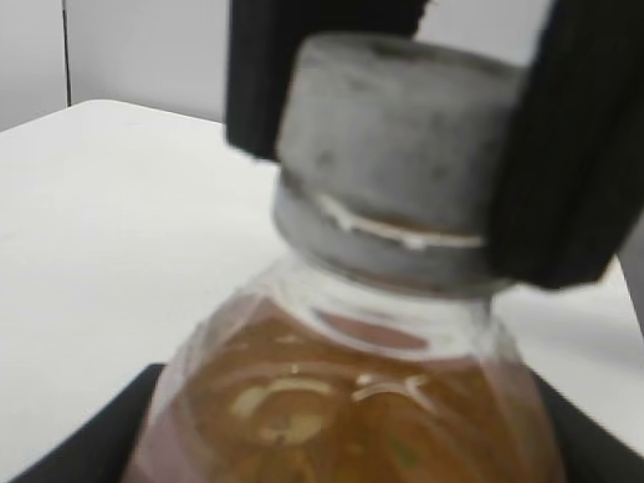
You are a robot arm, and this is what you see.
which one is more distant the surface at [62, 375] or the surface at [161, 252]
The surface at [161, 252].
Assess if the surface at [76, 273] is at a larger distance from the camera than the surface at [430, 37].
No.
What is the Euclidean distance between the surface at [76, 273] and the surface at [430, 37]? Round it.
40 centimeters.
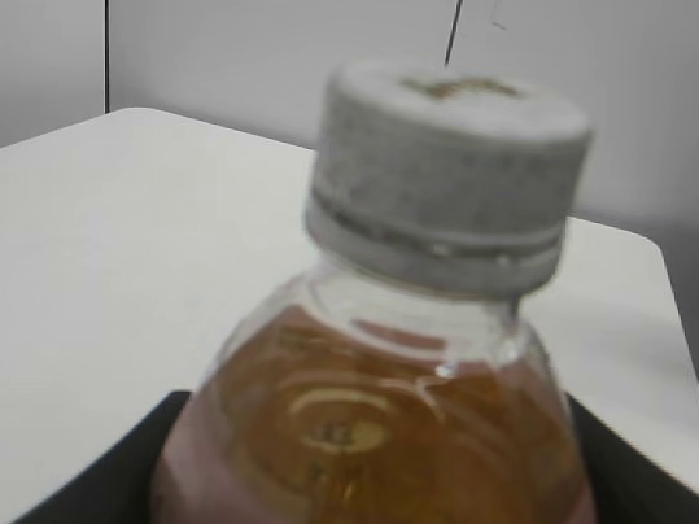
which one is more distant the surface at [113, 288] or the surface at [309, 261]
The surface at [309, 261].
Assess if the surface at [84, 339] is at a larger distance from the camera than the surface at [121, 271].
No.
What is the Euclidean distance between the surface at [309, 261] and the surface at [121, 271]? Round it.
13 centimeters.
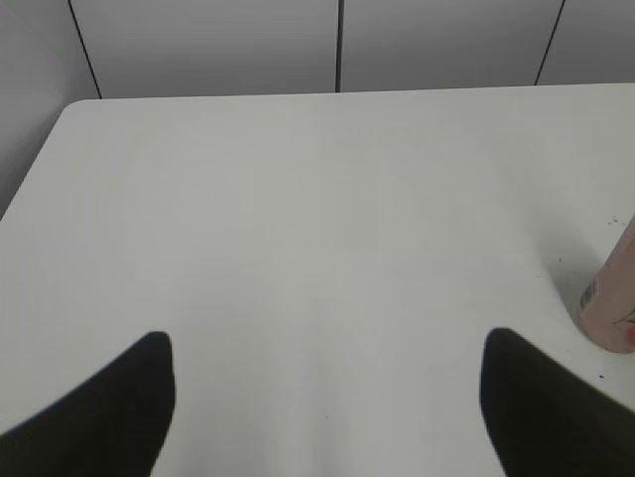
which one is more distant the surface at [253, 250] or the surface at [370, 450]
The surface at [253, 250].
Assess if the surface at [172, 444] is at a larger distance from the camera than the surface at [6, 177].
No.
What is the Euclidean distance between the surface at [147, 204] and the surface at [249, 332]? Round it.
22 centimeters.
